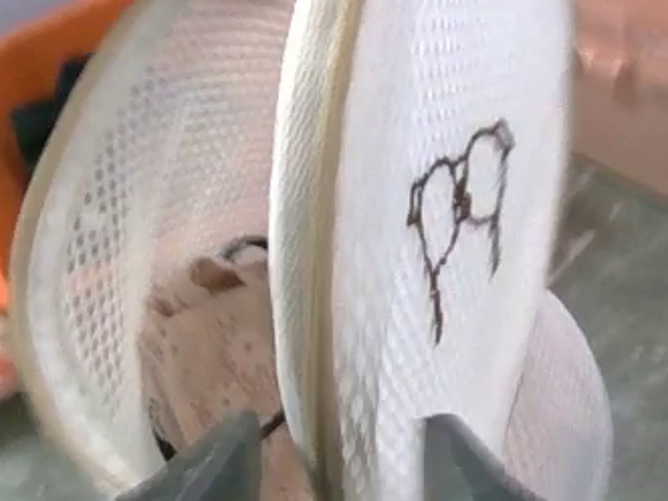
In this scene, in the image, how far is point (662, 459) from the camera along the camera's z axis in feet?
1.265

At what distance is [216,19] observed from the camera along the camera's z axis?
0.931ft

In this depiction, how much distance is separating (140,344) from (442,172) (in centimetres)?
13.9

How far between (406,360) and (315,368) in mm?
22

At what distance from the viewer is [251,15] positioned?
0.285 meters

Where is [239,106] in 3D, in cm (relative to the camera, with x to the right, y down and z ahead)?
(-3.1, -4.7, 29.4)

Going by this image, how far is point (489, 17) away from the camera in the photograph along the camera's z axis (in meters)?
0.173

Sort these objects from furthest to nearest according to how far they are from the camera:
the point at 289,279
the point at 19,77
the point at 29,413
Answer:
the point at 19,77 → the point at 29,413 → the point at 289,279

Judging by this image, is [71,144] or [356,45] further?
[71,144]

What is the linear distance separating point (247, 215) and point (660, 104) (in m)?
0.257

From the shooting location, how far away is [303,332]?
13.7 centimetres

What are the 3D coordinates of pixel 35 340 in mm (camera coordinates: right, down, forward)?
(-85, 26, 253)

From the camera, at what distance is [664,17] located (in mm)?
424

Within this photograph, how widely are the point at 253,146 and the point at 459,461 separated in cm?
19.7

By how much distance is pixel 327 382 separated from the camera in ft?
0.453

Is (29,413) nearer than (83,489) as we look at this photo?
No

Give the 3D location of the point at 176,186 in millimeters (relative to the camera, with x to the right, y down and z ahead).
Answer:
(-50, -20, 288)

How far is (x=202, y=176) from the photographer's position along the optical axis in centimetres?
29.3

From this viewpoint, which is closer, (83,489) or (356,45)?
(356,45)

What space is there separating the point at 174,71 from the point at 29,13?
1.875 feet

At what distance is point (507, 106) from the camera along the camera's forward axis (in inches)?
7.21

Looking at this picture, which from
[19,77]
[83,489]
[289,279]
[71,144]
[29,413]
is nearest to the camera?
[289,279]

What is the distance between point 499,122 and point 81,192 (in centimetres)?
14.4
